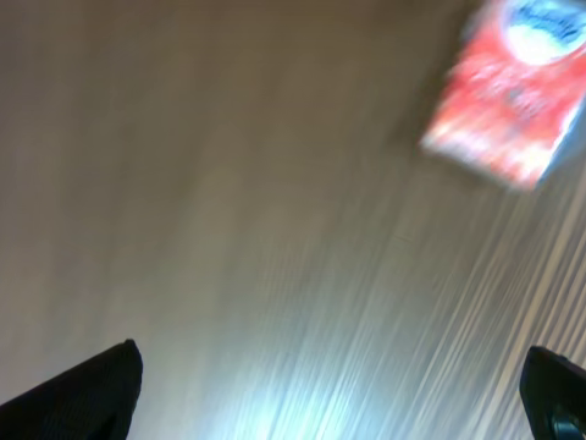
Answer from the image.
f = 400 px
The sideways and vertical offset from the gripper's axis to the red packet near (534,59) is 0.091 m right and 0.063 m up.
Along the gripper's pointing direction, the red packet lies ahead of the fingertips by 0.121 m.
